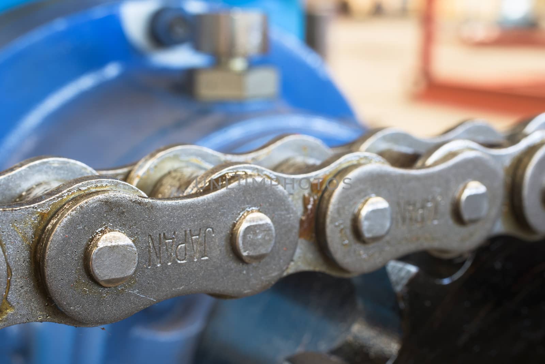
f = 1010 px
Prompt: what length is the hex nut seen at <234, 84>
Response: 2.1 centimetres

